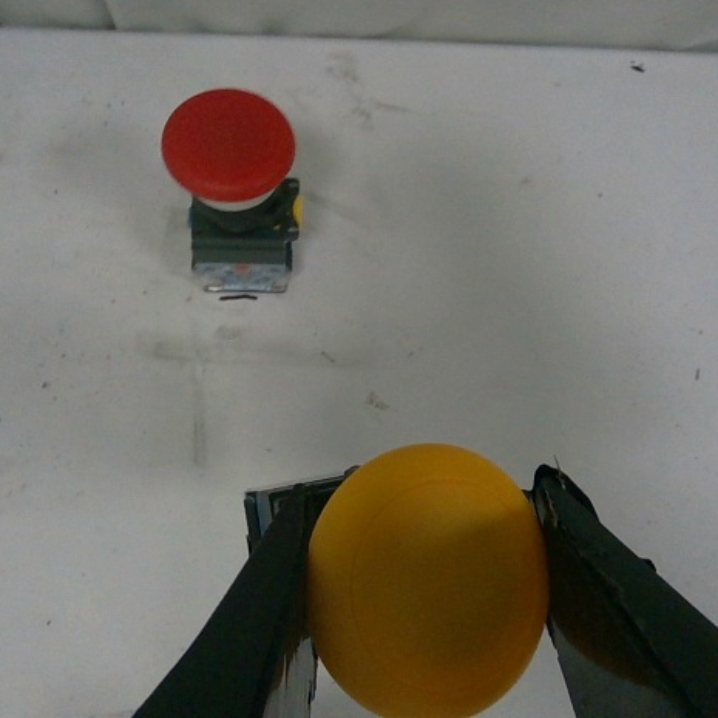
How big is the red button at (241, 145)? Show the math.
Physical size: about 3.7 cm
Opposite edges: (162, 145), (294, 145)
Size in pixels = 294 - 162 = 132 px
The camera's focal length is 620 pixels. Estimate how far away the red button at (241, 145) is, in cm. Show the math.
Depth = focal length * physical size / size in pixels = 620 * 3.7 / 132 = 17.4 cm
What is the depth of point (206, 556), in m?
0.21
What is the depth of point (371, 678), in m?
0.08
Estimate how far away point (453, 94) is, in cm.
28.3
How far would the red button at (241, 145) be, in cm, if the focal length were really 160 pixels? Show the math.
Depth = focal length * physical size / size in pixels = 160 * 3.7 / 132 = 4.5 cm
